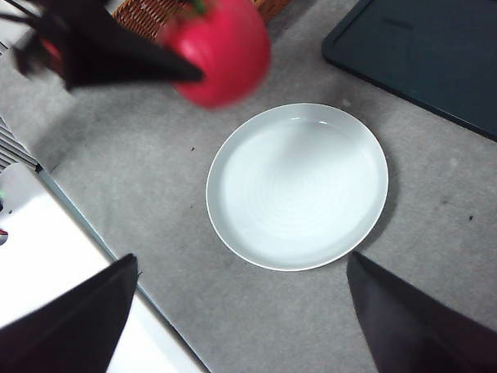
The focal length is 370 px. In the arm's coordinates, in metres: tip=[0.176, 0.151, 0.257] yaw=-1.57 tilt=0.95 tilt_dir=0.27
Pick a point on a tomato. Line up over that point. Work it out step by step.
Tomato: pixel (225, 42)
Spot straight below the gripper: (337, 343)
Gap right in the image ≈ -0.022 m
Gap up in the image ≈ 0.147 m
Image right, in the arm's axes = (cos(yaw), sin(yaw)) = (cos(-1.57), sin(-1.57)) = (0.001, -1.000)
Image up, in the arm's axes = (-sin(yaw), cos(yaw)) = (1.000, 0.001)
Move = gap right · image right + gap up · image up = -0.022 · (0.001, -1.000) + 0.147 · (1.000, 0.001) = (0.147, 0.022) m
New position = tip + move = (0.176, 0.151) + (0.147, 0.022) = (0.323, 0.173) m
Distance to move = √(0.147² + 0.022²) = 0.149 m
Lined up before the move (within 0.02 m)? 0.149 ≥ 0.02, so no
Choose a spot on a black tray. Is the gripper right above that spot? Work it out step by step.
Black tray: pixel (419, 38)
Spot straight below the gripper: (337, 343)
Gap right in the image ≈ 0.130 m
Gap up in the image ≈ 0.303 m
Image right, in the arm's axes = (cos(yaw), sin(yaw)) = (cos(-1.57), sin(-1.57)) = (0.001, -1.000)
Image up, in the arm's axes = (-sin(yaw), cos(yaw)) = (1.000, 0.001)
Move = gap right · image right + gap up · image up = 0.130 · (0.001, -1.000) + 0.303 · (1.000, 0.001) = (0.303, -0.130) m
New position = tip + move = (0.176, 0.151) + (0.303, -0.130) = (0.479, 0.021) m
Distance to move = √(0.303² + (-0.130)²) = 0.330 m
Lined up (within 0.02 m)? 0.330 ≥ 0.02, so no
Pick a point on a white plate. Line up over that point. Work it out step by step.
White plate: pixel (298, 179)
Spot straight below the gripper: (337, 343)
Gap right in the image ≈ -0.019 m
Gap up in the image ≈ 0.157 m
Image right, in the arm's axes = (cos(yaw), sin(yaw)) = (cos(-1.57), sin(-1.57)) = (0.001, -1.000)
Image up, in the arm's axes = (-sin(yaw), cos(yaw)) = (1.000, 0.001)
Move = gap right · image right + gap up · image up = -0.019 · (0.001, -1.000) + 0.157 · (1.000, 0.001) = (0.157, 0.019) m
New position = tip + move = (0.176, 0.151) + (0.157, 0.019) = (0.333, 0.170) m
Distance to move = √(0.157² + 0.019²) = 0.158 m
Lined up before the move (within 0.02 m)? 0.158 ≥ 0.02, so no
